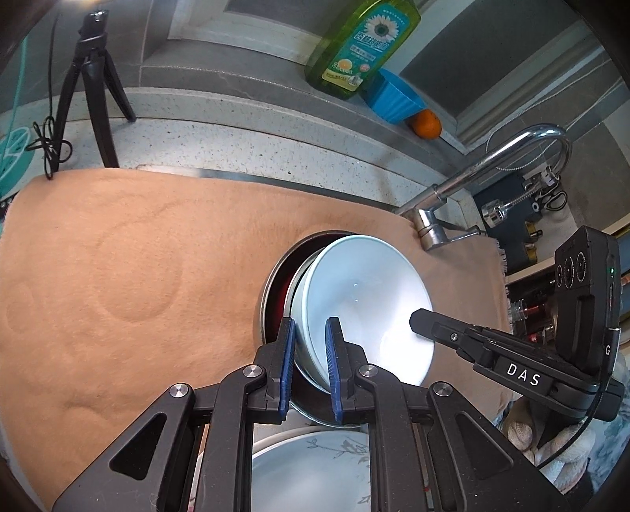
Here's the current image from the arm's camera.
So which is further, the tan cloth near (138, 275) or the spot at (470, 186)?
the spot at (470, 186)
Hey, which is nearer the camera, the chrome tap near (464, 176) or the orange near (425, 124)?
the chrome tap
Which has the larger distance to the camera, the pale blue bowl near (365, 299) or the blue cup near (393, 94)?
the blue cup
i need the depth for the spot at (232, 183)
0.238 m
